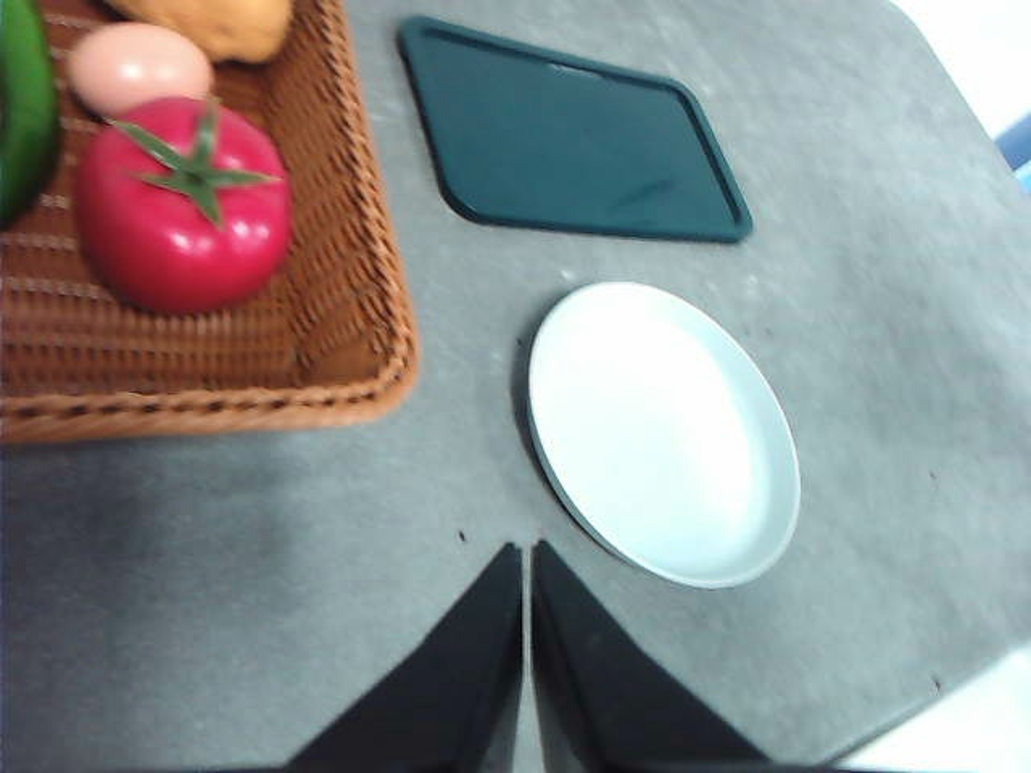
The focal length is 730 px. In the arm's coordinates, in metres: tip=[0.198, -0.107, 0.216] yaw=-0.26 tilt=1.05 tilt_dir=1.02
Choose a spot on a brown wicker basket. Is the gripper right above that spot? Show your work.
Brown wicker basket: pixel (319, 353)
Going straight down, the gripper lands at: (290, 754)
Offset right in the image ≈ -0.023 m (measured in the arm's xy plane; from this camera angle, the point appears right of the landing spot)
Offset up in the image ≈ 0.155 m
Image right, in the arm's axes = (cos(yaw), sin(yaw)) = (cos(-0.26), sin(-0.26)) = (0.966, -0.257)
Image up, in the arm's axes = (-sin(yaw), cos(yaw)) = (0.257, 0.966)
Move = offset right · image right + offset up · image up = -0.023 · (0.966, -0.257) + 0.155 · (0.257, 0.966) = (0.018, 0.156) m
Goal = tip + move = (0.198, -0.107) + (0.018, 0.156) = (0.216, 0.049) m
Distance to move = √(0.018² + 0.156²) = 0.157 m
Lined up (within 0.02 m)? 0.157 ≥ 0.02, so no
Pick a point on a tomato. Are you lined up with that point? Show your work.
Tomato: pixel (181, 216)
Going straight down, the gripper lands at: (290, 754)
Offset right in the image ≈ -0.086 m
Offset up in the image ≈ 0.159 m
Image right, in the arm's axes = (cos(yaw), sin(yaw)) = (cos(-0.26), sin(-0.26)) = (0.966, -0.257)
Image up, in the arm's axes = (-sin(yaw), cos(yaw)) = (0.257, 0.966)
Move = offset right · image right + offset up · image up = -0.086 · (0.966, -0.257) + 0.159 · (0.257, 0.966) = (-0.042, 0.176) m
Goal = tip + move = (0.198, -0.107) + (-0.042, 0.176) = (0.156, 0.069) m
Distance to move = √((-0.042)² + 0.176²) = 0.181 m
Lined up (within 0.02 m)? 0.181 ≥ 0.02, so no
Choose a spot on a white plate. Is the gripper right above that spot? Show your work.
White plate: pixel (664, 442)
Going straight down, the gripper lands at: (290, 754)
Offset right in the image ≈ 0.182 m
Offset up in the image ≈ 0.177 m
Image right, in the arm's axes = (cos(yaw), sin(yaw)) = (cos(-0.26), sin(-0.26)) = (0.966, -0.257)
Image up, in the arm's axes = (-sin(yaw), cos(yaw)) = (0.257, 0.966)
Move = offset right · image right + offset up · image up = 0.182 · (0.966, -0.257) + 0.177 · (0.257, 0.966) = (0.221, 0.124) m
Goal = tip + move = (0.198, -0.107) + (0.221, 0.124) = (0.419, 0.017) m
Distance to move = √(0.221² + 0.124²) = 0.253 m
Lined up (within 0.02 m)? 0.253 ≥ 0.02, so no
